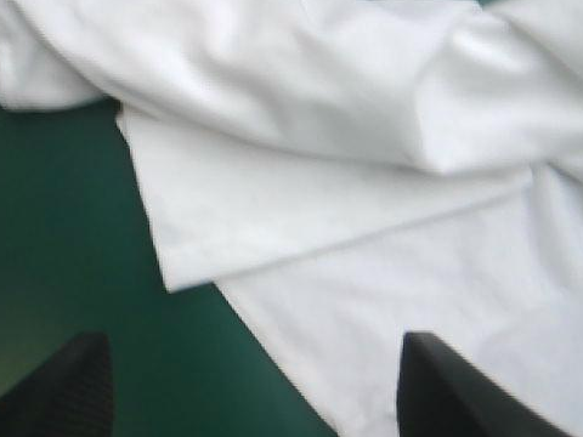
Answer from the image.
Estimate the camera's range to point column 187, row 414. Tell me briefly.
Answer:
About 28.9 cm from the camera.
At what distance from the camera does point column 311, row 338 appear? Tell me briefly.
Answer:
The camera is 28.9 cm from point column 311, row 338.
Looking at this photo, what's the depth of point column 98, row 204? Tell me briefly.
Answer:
The depth is 28.8 cm.
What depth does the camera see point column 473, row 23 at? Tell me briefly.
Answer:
I'd say 31.0 cm.
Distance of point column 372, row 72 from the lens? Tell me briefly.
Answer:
Approximately 30.1 cm.
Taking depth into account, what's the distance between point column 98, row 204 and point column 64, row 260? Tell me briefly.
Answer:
I'd say 3.2 cm.
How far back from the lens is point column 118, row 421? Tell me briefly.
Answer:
28.6 cm.
